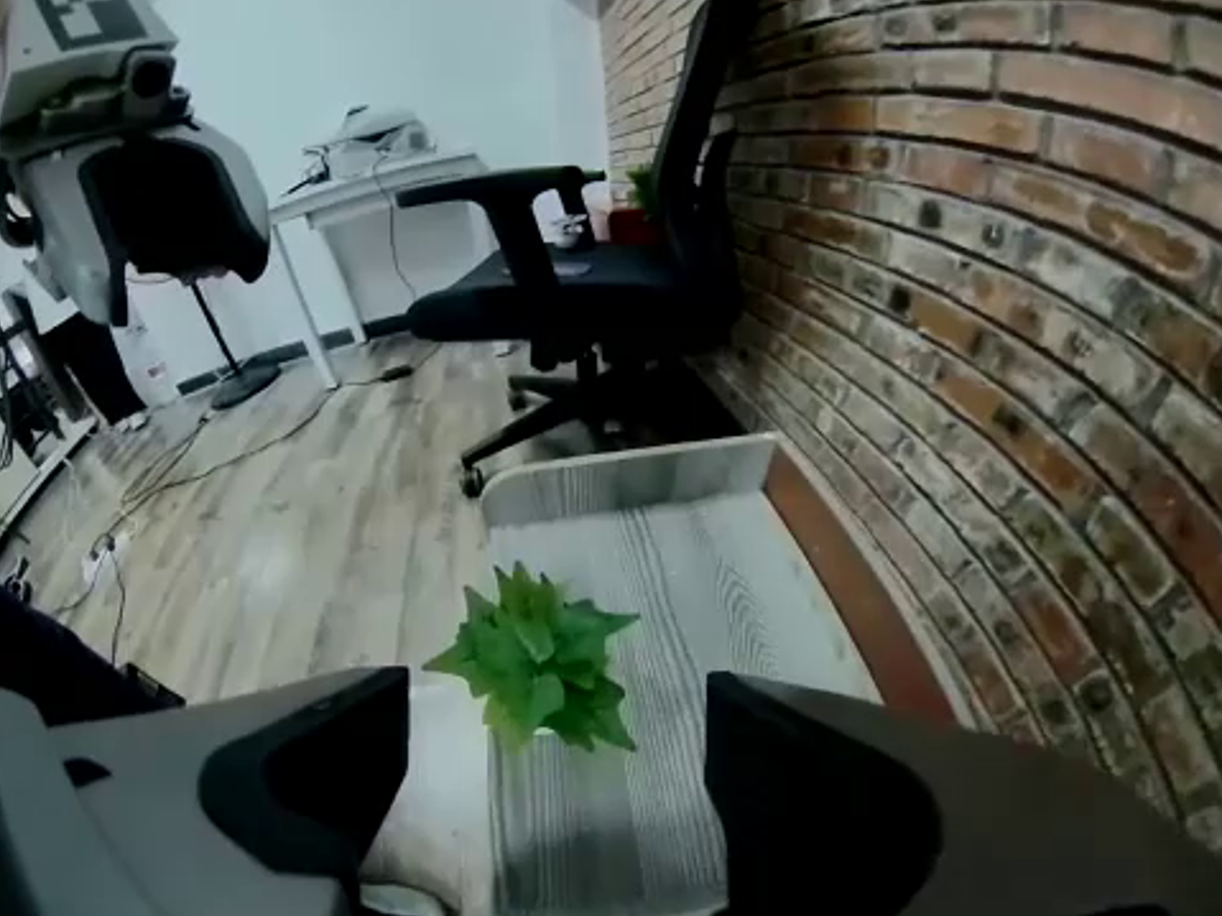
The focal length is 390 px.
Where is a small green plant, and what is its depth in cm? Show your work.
Location: (544, 657)
Endpoints: (511, 751), (578, 599)
Size in pixels = sqrt((578 - 511)**2 + (751 - 599)**2) = 166 px
Physical size ~ 8.8 cm
Depth = focal length * physical size / size in pixels = 390 * 8.8 / 166 = 20.7 cm
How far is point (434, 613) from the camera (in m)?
0.709
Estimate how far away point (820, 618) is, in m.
0.266
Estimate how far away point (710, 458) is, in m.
0.346
